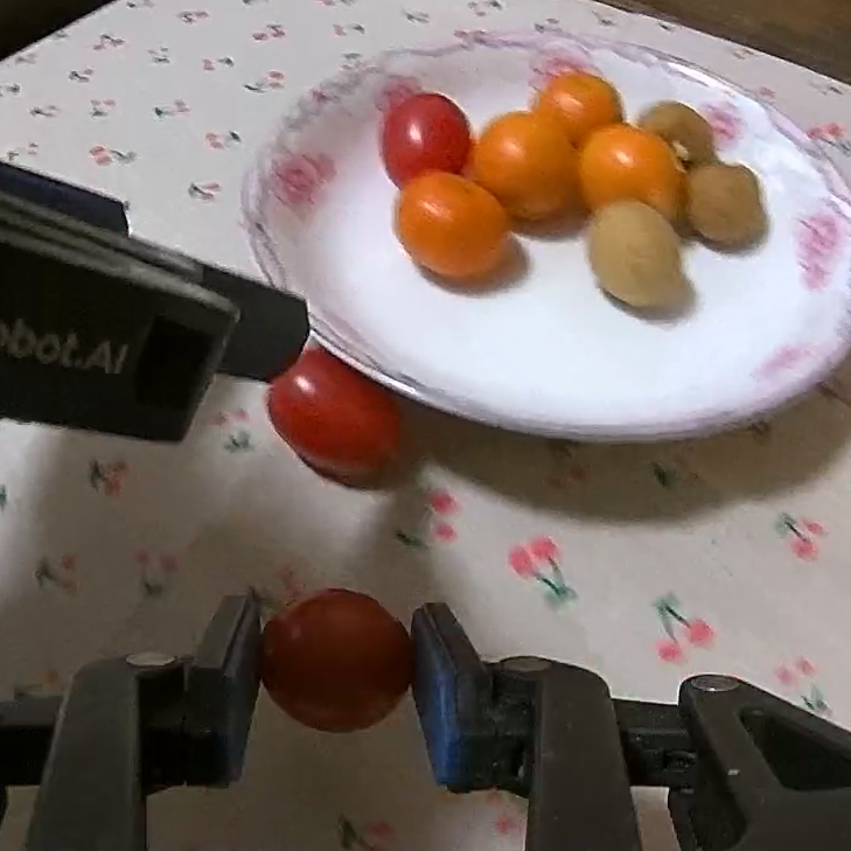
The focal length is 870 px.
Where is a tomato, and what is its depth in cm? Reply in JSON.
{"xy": [337, 658], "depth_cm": 13.5}
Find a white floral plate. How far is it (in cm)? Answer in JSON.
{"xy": [532, 353], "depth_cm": 23.7}
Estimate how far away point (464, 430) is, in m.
0.23
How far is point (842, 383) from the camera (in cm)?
22.5
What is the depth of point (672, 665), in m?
0.18
